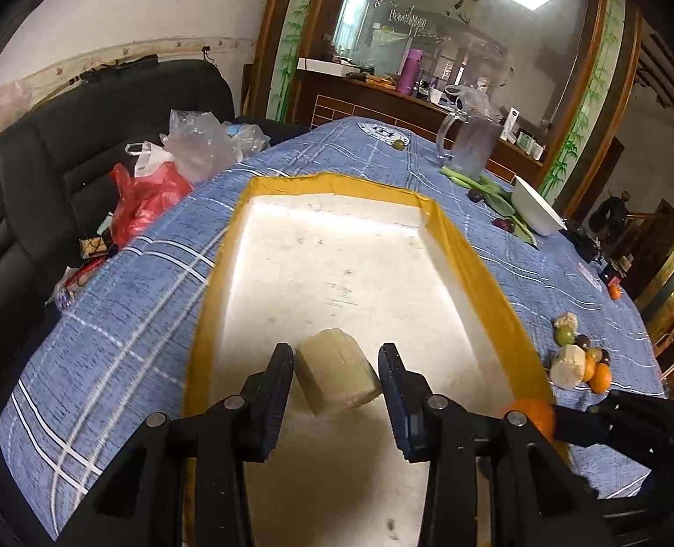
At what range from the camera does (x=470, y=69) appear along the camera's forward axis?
871 mm

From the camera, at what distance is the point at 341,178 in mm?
252

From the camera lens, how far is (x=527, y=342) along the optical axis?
0.141 m

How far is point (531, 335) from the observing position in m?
0.220

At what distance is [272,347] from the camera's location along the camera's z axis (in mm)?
154

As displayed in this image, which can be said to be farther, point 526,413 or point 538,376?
point 538,376

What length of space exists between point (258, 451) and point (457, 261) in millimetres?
218

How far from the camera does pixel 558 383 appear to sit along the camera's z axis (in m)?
0.179

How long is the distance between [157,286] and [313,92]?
4.091 ft

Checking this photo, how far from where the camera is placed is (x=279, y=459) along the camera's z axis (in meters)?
0.108

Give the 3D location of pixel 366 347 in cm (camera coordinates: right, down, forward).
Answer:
(1.9, 4.8, 17.1)

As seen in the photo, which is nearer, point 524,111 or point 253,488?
point 253,488

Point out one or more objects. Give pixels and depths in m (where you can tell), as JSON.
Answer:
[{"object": "pale peeled sugarcane chunk", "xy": [338, 373], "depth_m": 0.108}, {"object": "white foam tray", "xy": [338, 256], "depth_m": 0.227}, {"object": "orange", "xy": [531, 417]}, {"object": "black sofa", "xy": [73, 159]}]

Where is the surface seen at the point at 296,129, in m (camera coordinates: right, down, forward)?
(-0.177, -0.636, 1.068)

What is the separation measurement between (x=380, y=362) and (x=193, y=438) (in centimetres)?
8.1

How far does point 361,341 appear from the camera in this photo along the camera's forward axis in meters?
0.174

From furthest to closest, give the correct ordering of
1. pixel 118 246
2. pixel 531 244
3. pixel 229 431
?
1. pixel 118 246
2. pixel 531 244
3. pixel 229 431
